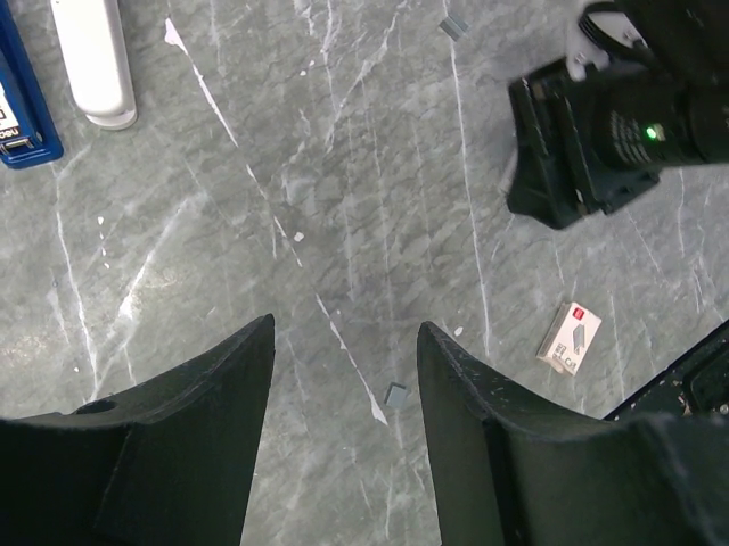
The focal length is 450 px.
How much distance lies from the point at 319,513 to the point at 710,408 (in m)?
0.362

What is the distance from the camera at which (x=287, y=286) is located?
31.4 cm

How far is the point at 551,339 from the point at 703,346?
0.178 meters

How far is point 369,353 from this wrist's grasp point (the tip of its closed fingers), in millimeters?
182

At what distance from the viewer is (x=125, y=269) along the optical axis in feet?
0.941

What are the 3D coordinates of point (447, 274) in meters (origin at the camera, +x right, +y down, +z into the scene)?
(0.065, -0.001, 0.347)

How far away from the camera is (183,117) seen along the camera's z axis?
0.302m

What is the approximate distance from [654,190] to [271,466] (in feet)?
1.337

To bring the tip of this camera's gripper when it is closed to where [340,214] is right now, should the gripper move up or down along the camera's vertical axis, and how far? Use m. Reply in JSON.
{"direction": "up", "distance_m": 0.063}

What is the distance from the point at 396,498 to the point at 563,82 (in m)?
0.297

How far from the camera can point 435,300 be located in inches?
13.52

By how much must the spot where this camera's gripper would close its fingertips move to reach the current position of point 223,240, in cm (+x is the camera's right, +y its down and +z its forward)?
(-8.9, -4.2, 15.5)

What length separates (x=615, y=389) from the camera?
1.261ft

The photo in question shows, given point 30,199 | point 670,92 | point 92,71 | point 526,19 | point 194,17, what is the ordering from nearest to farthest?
point 670,92
point 92,71
point 30,199
point 194,17
point 526,19

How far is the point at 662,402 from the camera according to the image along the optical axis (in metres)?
0.396

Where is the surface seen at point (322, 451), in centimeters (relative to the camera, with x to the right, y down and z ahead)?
(-2.8, 12.4, 31.4)

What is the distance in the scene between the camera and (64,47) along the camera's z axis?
24.7 cm

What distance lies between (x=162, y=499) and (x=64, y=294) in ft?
0.857

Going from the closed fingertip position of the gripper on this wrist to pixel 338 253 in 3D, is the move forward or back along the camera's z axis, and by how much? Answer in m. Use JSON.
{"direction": "forward", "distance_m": 0.176}

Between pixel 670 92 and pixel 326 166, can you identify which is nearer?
pixel 670 92

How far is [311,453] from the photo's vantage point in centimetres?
31.2

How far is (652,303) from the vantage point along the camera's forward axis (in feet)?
1.314

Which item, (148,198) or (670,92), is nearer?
(670,92)

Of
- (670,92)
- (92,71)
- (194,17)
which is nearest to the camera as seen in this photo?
(670,92)

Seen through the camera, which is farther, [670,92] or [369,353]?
[369,353]

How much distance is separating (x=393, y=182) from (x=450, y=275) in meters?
0.085

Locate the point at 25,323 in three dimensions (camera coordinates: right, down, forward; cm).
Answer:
(-20.7, 2.9, 27.0)
